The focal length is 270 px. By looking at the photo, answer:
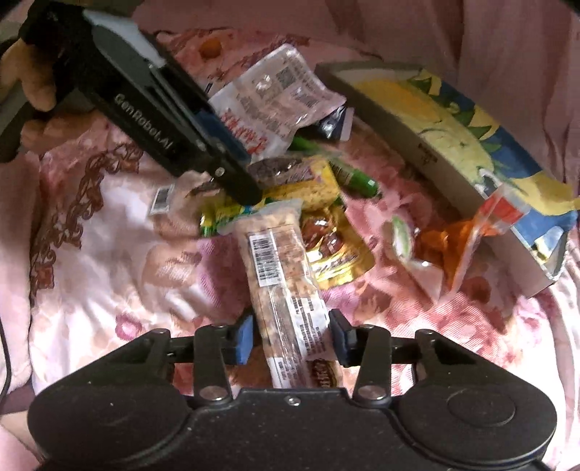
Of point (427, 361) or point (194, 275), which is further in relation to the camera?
point (194, 275)

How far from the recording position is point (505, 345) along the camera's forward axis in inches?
6.83

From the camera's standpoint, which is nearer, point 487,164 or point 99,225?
point 99,225

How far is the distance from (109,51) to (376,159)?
0.773ft

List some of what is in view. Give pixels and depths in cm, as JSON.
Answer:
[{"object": "nut bar", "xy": [279, 261], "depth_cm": 13.5}]

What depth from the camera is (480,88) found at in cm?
38.8

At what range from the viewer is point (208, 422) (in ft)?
0.151

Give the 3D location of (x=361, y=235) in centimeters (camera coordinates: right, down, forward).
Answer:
(5.3, -1.1, 20.6)

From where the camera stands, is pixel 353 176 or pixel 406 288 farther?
pixel 353 176

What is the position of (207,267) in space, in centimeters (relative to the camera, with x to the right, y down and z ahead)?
(-5.8, 1.2, 17.6)

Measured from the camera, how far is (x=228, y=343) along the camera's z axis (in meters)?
0.092

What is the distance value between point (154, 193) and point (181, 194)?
24mm

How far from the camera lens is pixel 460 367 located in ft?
0.198

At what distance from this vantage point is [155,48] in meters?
0.129

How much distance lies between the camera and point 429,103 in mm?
329

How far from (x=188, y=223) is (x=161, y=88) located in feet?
0.346

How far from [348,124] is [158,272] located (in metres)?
0.219

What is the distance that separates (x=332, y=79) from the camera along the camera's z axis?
0.263 metres
